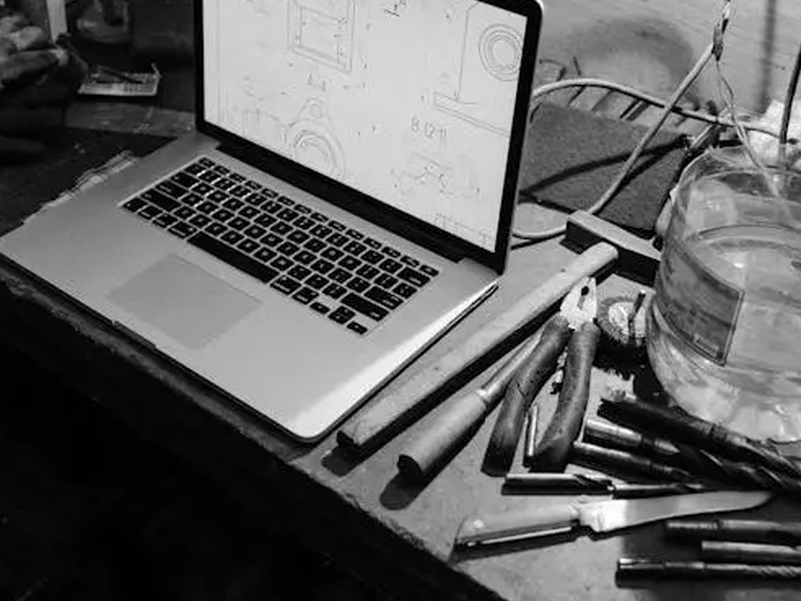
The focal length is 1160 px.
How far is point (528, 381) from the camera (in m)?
0.990
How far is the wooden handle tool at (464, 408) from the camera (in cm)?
94.8
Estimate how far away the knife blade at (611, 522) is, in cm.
88.3
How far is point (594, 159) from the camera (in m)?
1.258
